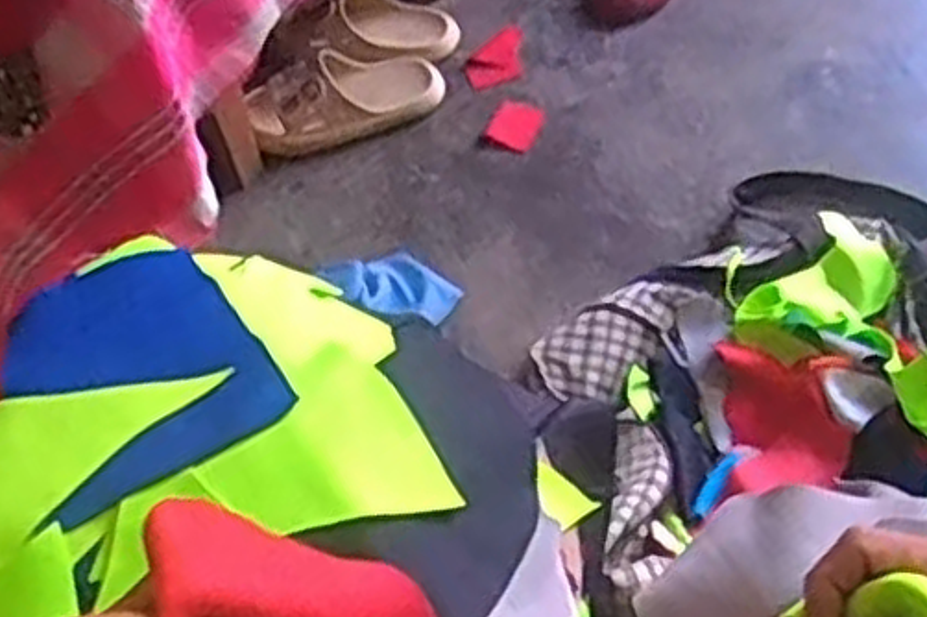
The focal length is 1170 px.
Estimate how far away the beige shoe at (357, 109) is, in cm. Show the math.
Opposite edges: (250, 127), (435, 65)
Physical size across the view ~ 20.7 cm
Size in pixels = sqrt((435 - 250)**2 + (127 - 65)**2) = 195 px
Depth = focal length * physical size / size in pixels = 1170 * 20.7 / 195 = 124.2 cm
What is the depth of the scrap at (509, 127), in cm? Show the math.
Opposite edges: (526, 102), (504, 149)
Physical size across the view ~ 5.5 cm
Size in pixels = sqrt((526 - 504)**2 + (149 - 102)**2) = 52 px
Depth = focal length * physical size / size in pixels = 1170 * 5.5 / 52 = 123.8 cm
